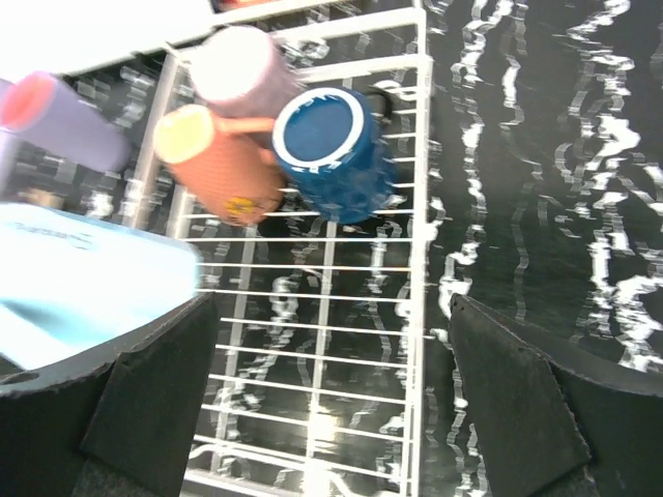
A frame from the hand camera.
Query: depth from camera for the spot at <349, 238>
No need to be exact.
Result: 42 centimetres
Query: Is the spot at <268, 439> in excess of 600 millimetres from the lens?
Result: no
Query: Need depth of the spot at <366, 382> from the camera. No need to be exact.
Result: 37 centimetres
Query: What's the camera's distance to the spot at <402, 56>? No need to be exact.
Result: 46 centimetres
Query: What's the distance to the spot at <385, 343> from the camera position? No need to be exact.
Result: 37 centimetres
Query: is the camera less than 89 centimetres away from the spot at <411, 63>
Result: yes
